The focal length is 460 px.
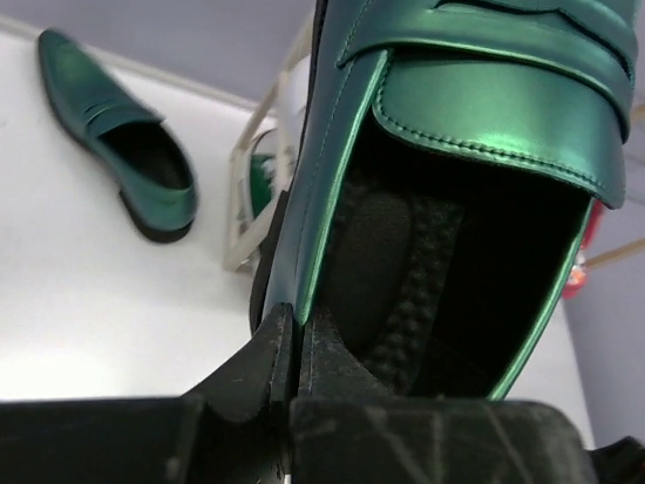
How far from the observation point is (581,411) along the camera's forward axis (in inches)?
32.50

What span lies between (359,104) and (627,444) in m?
0.486

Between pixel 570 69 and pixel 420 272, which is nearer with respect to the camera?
pixel 570 69

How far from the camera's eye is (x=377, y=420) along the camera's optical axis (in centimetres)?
3.2

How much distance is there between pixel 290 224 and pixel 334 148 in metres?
0.028

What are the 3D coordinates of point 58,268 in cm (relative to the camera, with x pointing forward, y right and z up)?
(50.5, -29.5, -3.0)

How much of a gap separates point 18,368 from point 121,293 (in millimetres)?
125

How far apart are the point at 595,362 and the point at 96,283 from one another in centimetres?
88.0

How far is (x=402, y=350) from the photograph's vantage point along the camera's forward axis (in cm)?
19.0

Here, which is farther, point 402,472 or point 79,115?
point 79,115

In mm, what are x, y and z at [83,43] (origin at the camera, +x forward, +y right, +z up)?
(624, -322, 267)

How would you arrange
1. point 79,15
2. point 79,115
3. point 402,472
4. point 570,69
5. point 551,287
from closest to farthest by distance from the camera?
point 402,472 < point 570,69 < point 551,287 < point 79,115 < point 79,15

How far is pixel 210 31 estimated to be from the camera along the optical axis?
0.610 meters

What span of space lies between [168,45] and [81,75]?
146 millimetres

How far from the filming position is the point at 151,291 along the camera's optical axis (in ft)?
1.787

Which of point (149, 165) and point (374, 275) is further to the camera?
point (149, 165)

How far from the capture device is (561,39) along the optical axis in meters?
0.134

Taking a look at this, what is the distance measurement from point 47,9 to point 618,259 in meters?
1.006

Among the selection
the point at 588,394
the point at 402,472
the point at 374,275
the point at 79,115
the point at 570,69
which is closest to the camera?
the point at 402,472

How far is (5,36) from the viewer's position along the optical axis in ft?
1.903

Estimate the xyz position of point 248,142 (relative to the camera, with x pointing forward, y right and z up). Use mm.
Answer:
(630, -101, 135)

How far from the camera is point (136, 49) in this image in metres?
0.638

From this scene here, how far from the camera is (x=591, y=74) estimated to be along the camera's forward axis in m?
0.133
